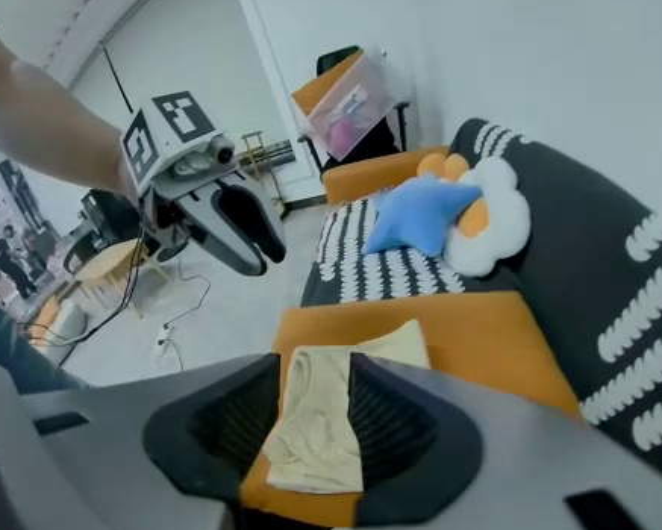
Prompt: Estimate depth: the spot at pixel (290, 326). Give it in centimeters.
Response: Roughly 43.4 centimeters.

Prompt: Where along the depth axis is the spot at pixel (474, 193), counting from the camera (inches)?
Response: Roughly 20.7 inches.

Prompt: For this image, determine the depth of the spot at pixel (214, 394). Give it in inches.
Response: Roughly 2.6 inches.

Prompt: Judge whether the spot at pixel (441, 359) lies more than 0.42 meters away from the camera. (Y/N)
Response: N.

